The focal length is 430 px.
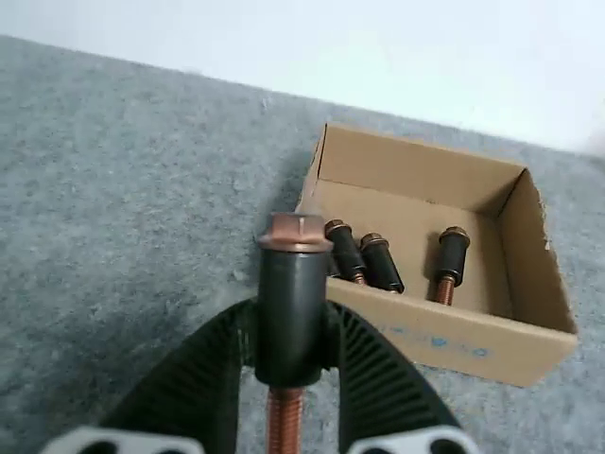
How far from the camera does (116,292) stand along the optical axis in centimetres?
24.8

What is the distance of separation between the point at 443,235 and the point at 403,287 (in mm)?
59

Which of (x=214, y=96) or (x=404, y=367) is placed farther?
(x=214, y=96)

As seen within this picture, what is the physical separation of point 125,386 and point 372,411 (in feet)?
0.560

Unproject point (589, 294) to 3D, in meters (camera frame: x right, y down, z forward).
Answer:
(0.189, 0.046, 0.294)

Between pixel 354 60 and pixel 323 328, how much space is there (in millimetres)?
350

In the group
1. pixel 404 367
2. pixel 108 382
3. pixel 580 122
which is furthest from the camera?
pixel 580 122

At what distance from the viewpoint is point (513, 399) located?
23.3cm

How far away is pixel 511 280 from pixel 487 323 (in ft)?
0.317

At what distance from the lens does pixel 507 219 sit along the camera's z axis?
31.8 cm

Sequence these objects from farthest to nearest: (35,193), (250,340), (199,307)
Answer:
(35,193), (199,307), (250,340)

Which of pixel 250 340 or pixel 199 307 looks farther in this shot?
pixel 199 307

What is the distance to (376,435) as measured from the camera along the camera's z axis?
0.078 metres

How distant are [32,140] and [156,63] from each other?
162mm

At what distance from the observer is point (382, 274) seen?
0.261 m

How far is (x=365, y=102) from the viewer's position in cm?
43.8

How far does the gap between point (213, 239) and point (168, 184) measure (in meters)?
0.067

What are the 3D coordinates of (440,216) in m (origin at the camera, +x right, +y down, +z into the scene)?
(0.099, -0.009, 0.332)

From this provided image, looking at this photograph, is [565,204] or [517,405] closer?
[517,405]

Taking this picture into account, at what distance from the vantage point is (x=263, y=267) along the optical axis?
4.59 inches

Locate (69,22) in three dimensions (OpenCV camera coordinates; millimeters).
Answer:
(-250, -210, 436)

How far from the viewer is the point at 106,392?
0.209m

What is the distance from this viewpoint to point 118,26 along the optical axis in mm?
430
